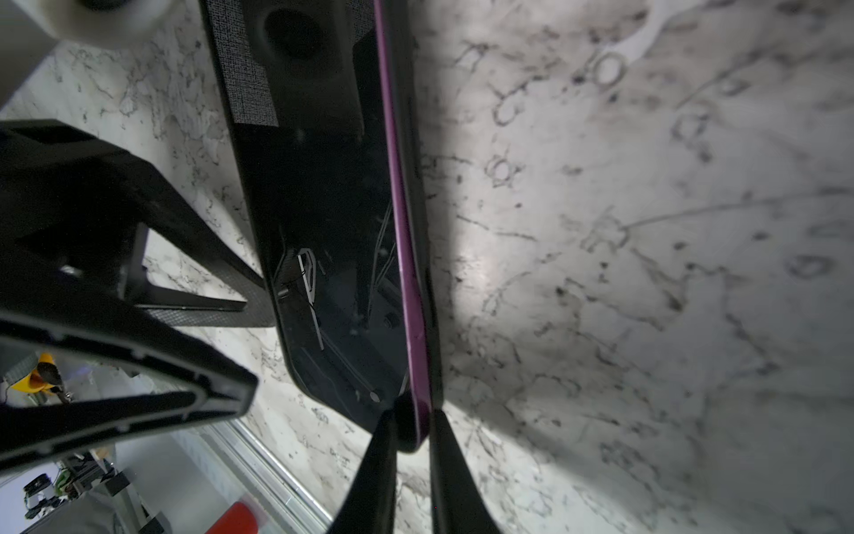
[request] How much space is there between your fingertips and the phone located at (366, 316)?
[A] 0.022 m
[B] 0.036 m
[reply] [B] 0.036 m
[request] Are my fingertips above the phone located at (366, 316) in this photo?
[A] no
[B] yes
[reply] [A] no
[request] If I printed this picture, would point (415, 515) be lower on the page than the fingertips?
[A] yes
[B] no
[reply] [A] yes
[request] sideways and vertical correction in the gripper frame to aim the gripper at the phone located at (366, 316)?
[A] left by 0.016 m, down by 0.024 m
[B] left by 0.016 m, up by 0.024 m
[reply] [B] left by 0.016 m, up by 0.024 m
